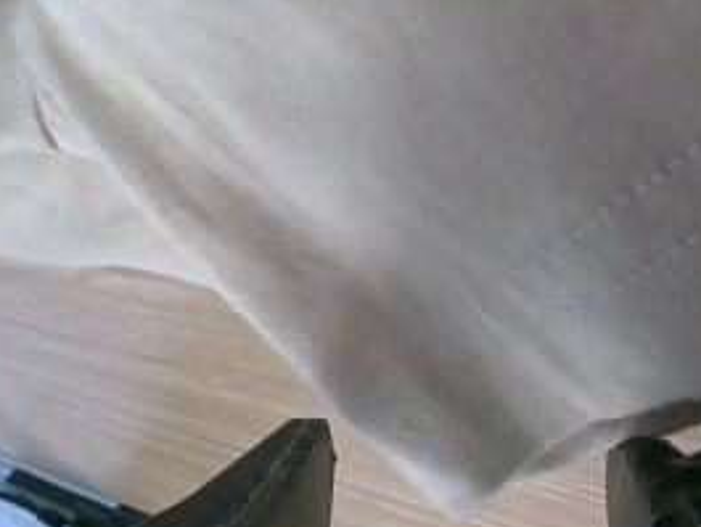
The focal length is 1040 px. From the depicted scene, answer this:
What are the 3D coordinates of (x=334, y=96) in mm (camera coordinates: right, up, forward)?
(-2, 21, 132)

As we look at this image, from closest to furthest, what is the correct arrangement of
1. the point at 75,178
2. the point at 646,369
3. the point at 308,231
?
1. the point at 646,369
2. the point at 308,231
3. the point at 75,178

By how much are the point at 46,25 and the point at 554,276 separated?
0.08 metres

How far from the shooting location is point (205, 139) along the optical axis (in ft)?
0.49

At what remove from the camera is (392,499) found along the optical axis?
0.32 meters

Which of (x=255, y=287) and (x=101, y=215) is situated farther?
(x=101, y=215)

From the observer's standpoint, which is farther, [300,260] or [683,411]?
[300,260]

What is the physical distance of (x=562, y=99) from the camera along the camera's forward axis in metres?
0.12

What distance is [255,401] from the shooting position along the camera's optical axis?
0.32m

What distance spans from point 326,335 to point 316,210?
0.066 feet

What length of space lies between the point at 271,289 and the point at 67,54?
4.4 cm

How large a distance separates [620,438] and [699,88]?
5.5 centimetres

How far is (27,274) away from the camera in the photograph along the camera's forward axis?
35.2 cm

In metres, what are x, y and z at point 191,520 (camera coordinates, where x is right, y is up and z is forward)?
(-0.015, -0.025, 0.102)

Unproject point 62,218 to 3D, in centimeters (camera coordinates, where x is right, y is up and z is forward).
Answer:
(-7.4, 1.1, 28.1)

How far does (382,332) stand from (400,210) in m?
0.02

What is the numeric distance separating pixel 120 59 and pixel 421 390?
6.3cm

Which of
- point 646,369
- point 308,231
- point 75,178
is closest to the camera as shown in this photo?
point 646,369

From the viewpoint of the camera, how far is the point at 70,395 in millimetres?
453

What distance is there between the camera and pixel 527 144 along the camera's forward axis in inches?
4.78

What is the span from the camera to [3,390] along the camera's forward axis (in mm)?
519

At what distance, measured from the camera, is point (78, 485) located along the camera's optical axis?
0.62m
